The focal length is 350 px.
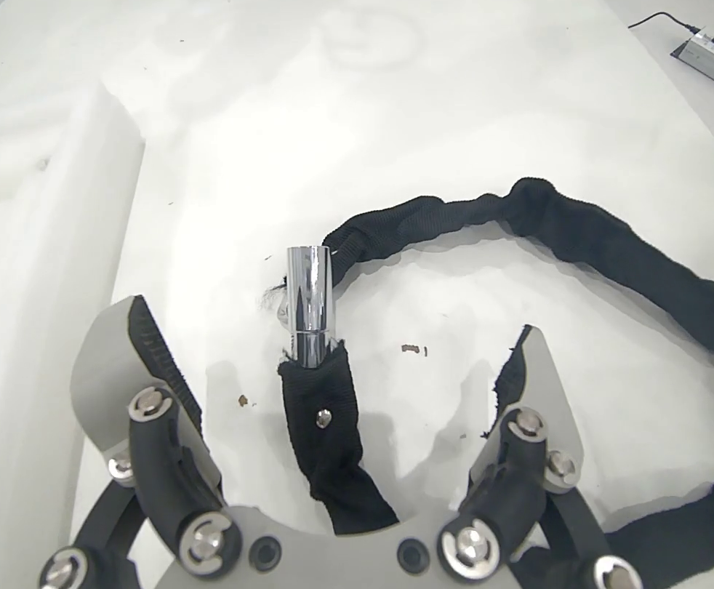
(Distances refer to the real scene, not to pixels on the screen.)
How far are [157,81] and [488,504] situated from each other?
0.340 metres

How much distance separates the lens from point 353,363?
0.523ft

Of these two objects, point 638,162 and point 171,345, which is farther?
point 638,162

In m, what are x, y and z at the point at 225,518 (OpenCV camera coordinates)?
(-0.024, 0.040, 0.059)

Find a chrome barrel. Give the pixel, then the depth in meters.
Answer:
(308, 302), 0.124 meters

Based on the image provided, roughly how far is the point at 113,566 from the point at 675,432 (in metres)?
0.196

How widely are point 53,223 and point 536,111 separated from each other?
0.914 feet

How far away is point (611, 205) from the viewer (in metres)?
0.187

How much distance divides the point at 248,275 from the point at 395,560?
0.154m

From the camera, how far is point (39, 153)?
0.630 feet

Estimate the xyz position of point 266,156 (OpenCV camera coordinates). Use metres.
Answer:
(-0.057, -0.087, 0.221)

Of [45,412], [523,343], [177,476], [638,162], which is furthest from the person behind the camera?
[638,162]

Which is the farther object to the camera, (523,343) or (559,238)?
(559,238)

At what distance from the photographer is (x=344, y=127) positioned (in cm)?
22.6

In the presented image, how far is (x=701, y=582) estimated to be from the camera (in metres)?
0.114

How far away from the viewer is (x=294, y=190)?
20.7 centimetres

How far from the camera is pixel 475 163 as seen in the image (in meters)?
0.206

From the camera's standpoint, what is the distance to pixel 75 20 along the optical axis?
1.046 ft
